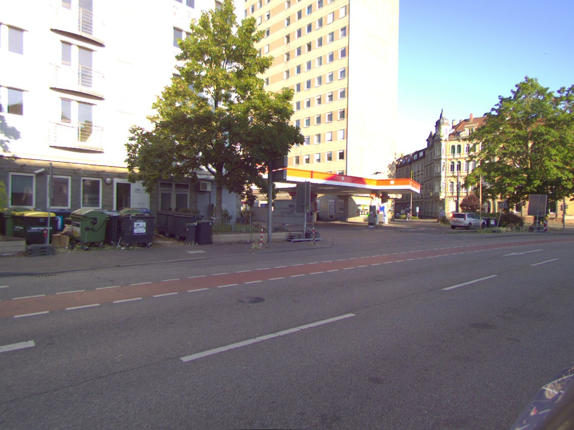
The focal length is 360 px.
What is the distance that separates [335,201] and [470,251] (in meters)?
35.7

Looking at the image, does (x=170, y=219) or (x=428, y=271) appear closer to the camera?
(x=428, y=271)

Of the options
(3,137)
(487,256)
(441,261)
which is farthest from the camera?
(3,137)

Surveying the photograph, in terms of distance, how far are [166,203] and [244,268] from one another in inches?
520

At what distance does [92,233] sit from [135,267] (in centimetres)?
448

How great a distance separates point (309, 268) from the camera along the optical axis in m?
9.91

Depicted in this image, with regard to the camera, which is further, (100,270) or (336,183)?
(336,183)

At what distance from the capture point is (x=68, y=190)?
17.6 metres

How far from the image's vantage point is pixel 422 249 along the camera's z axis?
15.7 meters

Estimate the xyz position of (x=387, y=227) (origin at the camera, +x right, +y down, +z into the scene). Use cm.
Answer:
(936, 108, 3379)

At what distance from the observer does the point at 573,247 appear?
1753 centimetres

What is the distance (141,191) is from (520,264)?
1809 cm

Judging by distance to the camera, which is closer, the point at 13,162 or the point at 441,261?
the point at 441,261

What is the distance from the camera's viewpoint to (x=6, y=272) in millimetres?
8784

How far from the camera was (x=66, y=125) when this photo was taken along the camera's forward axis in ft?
56.7

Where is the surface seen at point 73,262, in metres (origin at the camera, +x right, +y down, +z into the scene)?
(-6.60, 1.40, 10.68)

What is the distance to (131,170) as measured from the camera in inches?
778

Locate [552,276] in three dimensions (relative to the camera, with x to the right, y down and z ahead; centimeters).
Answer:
(651, 146, 915)

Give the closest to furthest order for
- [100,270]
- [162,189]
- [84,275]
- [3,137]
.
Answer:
1. [84,275]
2. [100,270]
3. [3,137]
4. [162,189]

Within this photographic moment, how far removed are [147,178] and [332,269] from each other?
1094 cm

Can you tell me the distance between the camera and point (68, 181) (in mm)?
17573

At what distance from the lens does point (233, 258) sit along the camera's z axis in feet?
40.6

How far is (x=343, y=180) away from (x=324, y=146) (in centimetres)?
2164
